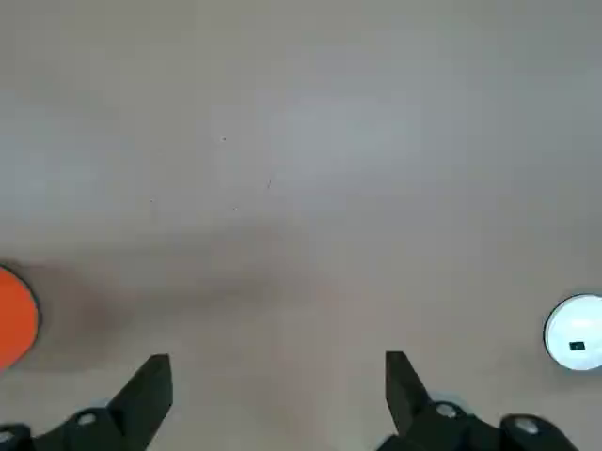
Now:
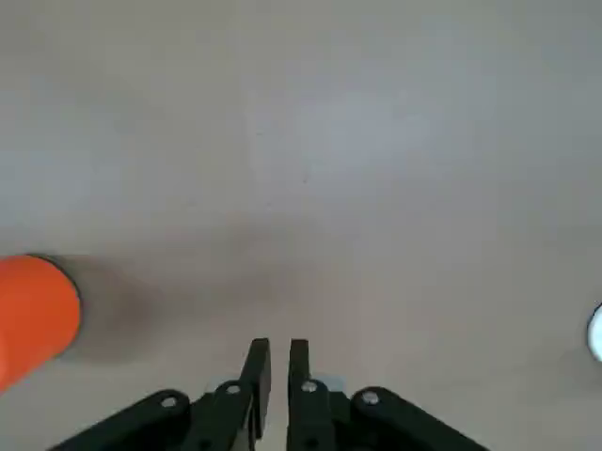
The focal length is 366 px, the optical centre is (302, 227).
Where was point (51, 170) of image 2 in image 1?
[5, 172]
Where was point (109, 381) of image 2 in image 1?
[69, 389]
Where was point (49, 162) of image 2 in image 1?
[3, 164]
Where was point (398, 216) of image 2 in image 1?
[362, 220]
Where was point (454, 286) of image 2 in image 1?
[418, 289]
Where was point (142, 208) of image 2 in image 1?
[103, 211]
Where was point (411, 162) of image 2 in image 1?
[375, 166]
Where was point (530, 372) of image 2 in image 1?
[492, 373]
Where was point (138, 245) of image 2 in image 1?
[99, 250]
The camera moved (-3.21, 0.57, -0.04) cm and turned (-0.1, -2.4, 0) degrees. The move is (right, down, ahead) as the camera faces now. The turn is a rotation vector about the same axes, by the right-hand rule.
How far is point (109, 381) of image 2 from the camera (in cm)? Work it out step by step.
In image 1: (69, 389)
Lens distortion: small
Corrected for the turn = (69, 389) rotated by (0.1, 2.4, 0) degrees = (90, 384)
Shift in x = 90 - 109 = -19 px
Pixels from centre = 90 - 302 = -212 px
Depth = (focal length * move right - pixels from centre * move ahead) / shift = (366 * (-3.21) - (-212) * (-0.04)) / (-19) = (-1174.86 - 8.48) / (-19) = -1183.34 / (-19) = 62.3 cm
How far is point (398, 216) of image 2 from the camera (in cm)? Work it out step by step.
In image 1: (362, 220)
Lens distortion: small
Corrected for the turn = (362, 220) rotated by (0.1, 2.4, 0) degrees = (378, 219)
Shift in x = 378 - 398 = -20 px
Pixels from centre = 378 - 302 = 76 px
Depth = (focal length * move right - pixels from centre * move ahead) / shift = (366 * (-3.21) - 76 * (-0.04)) / (-20) = (-1174.86 - (-3.04)) / (-20) = -1171.82 / (-20) = 58.6 cm
